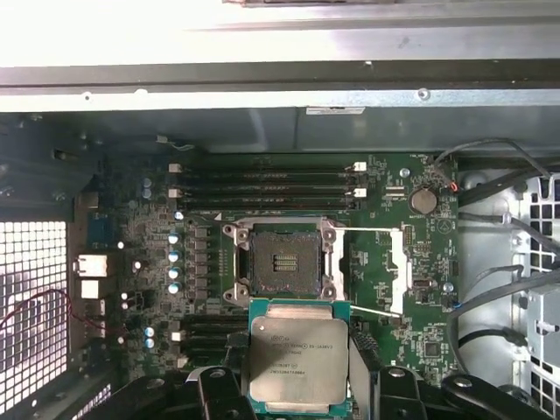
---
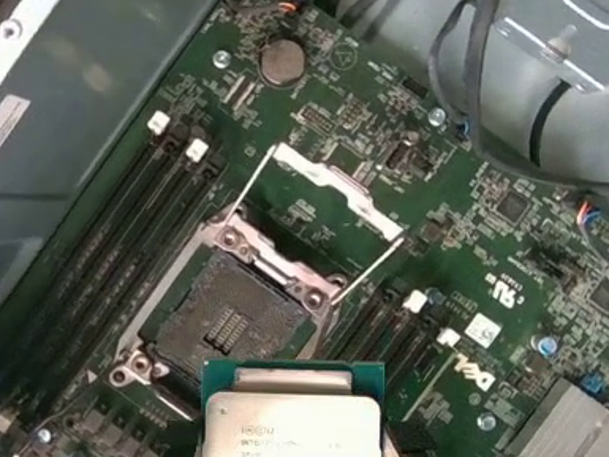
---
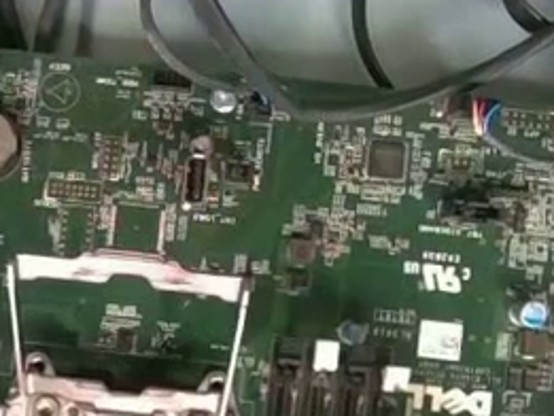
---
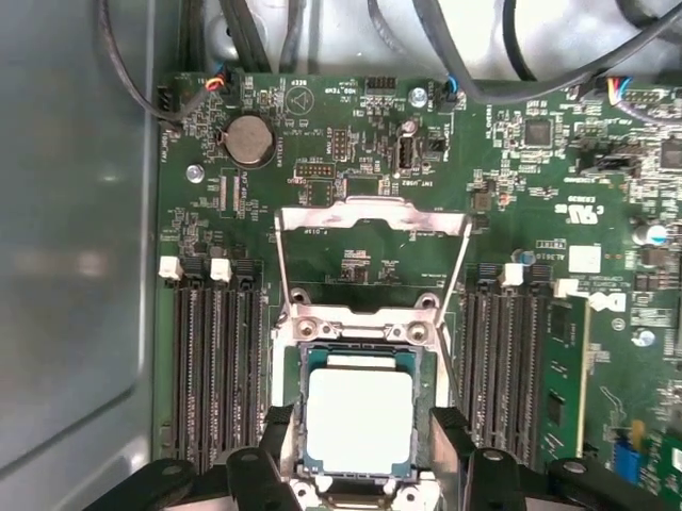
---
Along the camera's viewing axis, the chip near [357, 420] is 177mm out.
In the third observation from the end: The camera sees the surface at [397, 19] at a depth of 300mm.
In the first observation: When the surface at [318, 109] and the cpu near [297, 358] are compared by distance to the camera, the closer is the cpu near [297, 358].
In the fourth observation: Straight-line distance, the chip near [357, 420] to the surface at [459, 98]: 145mm.
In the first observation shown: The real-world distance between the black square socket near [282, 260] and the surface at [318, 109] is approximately 143mm.
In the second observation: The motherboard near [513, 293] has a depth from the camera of 295mm.
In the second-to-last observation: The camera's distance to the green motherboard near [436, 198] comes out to 272mm.
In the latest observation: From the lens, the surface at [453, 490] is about 109mm away.
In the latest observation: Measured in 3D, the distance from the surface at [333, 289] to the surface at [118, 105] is 111mm.
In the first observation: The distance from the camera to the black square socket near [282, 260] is 288mm.
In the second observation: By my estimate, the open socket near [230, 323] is 287mm from the camera.
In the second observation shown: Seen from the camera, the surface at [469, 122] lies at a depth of 256mm.
